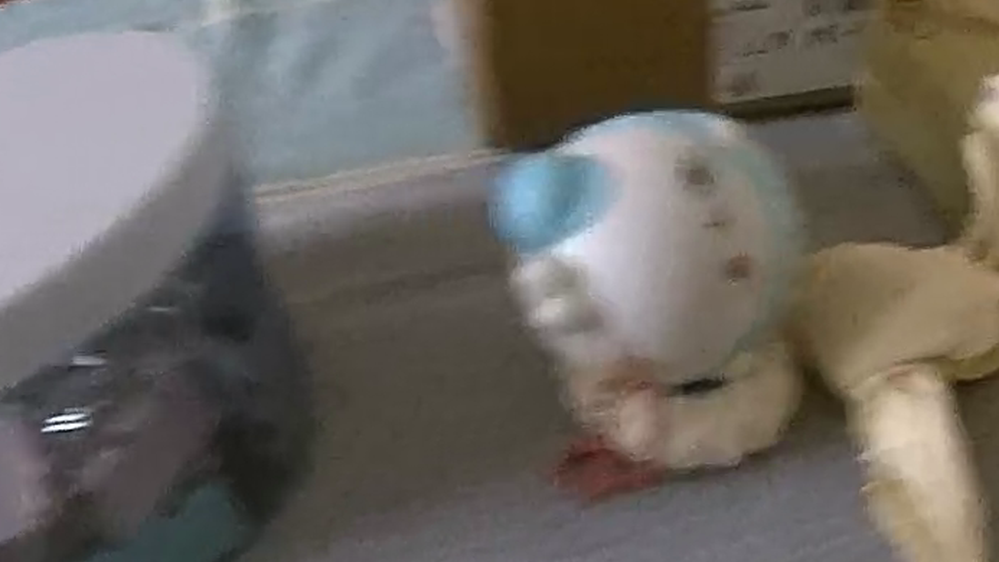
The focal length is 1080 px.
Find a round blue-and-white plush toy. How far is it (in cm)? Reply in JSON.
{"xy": [656, 237], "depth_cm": 15.7}
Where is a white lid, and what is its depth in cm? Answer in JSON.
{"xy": [0, 211], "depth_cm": 13.9}
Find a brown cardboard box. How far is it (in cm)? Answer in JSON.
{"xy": [593, 2], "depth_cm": 23.5}
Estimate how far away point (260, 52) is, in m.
0.315
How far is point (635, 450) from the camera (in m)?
0.187
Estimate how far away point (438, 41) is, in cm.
31.1
